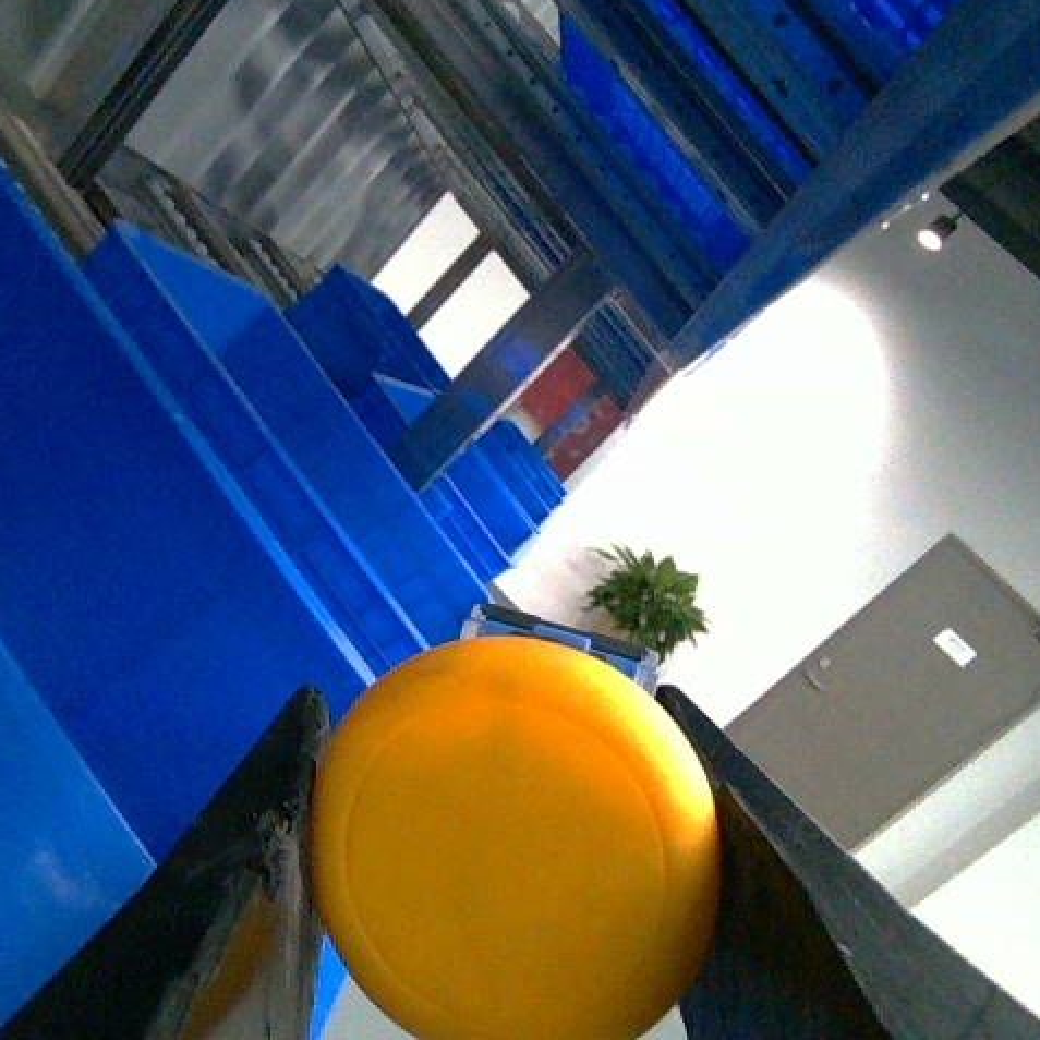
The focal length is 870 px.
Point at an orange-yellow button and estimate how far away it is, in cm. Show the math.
Location: (520, 855)
Opposite edges: (312, 838), (716, 838)
Span in the image = 716 - 312 = 404 px
True span ≈ 3.8 cm
Depth = focal length × true span / span in the image = 870 × 3.8 / 404 = 8.2 cm
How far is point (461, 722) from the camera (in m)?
0.08
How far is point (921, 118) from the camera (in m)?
0.25
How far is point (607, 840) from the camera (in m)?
0.08
